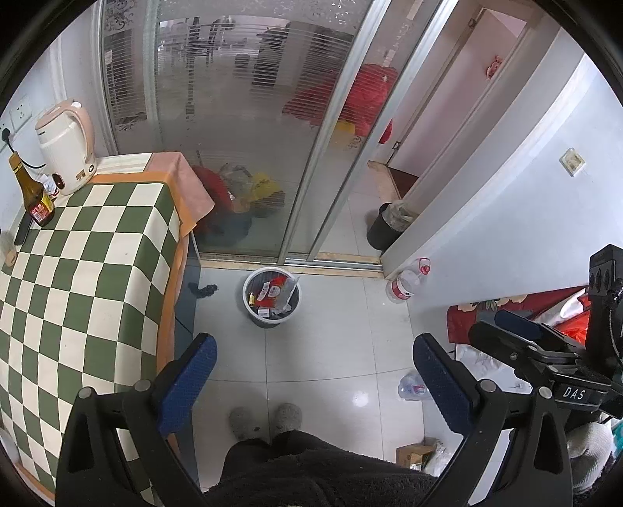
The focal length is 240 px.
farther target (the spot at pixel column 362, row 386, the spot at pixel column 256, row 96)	spot at pixel column 362, row 386
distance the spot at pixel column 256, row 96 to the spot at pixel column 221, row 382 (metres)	1.122
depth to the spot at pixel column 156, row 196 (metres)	0.444
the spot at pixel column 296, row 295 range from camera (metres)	1.085
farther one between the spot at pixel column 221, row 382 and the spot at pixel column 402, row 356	spot at pixel column 402, row 356
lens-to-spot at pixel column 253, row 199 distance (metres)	0.897
